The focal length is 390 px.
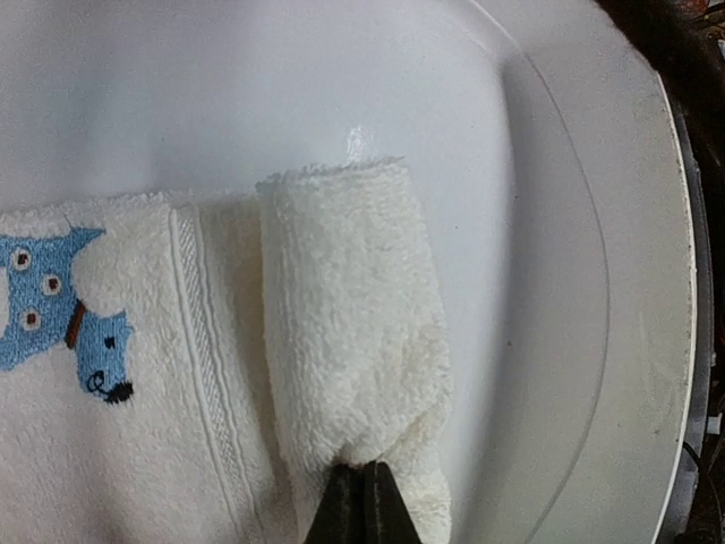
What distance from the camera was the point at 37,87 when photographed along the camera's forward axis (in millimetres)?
82

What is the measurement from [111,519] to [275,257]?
3.43 inches

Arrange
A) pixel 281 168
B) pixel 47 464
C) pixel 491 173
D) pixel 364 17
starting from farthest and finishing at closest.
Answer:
pixel 491 173 > pixel 364 17 > pixel 281 168 > pixel 47 464

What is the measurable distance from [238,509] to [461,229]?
133mm

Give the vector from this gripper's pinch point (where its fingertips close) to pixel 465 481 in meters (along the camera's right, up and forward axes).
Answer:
(0.047, -0.038, 0.058)

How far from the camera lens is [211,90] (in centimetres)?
11.1

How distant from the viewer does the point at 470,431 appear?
153mm

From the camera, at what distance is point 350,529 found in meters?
0.064

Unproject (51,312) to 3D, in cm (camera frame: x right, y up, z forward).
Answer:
(-7.7, -1.0, 7.9)

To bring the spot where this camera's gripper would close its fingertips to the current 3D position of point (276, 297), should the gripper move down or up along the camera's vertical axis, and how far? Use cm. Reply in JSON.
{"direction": "up", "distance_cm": 4.8}

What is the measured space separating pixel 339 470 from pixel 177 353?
50 millimetres

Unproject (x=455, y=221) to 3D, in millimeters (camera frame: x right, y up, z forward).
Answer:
(43, 22, 157)

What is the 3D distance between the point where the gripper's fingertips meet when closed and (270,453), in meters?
0.027

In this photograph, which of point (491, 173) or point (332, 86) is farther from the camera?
point (491, 173)

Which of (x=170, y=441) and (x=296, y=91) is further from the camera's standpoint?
(x=296, y=91)

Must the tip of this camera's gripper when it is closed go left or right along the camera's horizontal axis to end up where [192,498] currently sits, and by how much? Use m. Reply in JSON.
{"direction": "left", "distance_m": 0.047}

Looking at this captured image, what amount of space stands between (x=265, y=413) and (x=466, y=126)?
14.8 centimetres

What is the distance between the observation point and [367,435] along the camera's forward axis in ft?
0.291

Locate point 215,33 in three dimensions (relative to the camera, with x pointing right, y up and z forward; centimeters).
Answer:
(-4.8, 8.4, 11.2)

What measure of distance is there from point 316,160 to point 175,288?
0.210 ft

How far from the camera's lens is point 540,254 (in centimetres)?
18.8

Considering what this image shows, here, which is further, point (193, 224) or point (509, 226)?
point (509, 226)

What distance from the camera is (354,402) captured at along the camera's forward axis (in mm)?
89

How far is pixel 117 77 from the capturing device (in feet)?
0.312

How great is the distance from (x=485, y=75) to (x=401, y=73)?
2.45 inches

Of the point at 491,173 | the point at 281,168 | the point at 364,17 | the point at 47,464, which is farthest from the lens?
the point at 491,173

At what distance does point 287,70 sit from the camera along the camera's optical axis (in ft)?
0.410
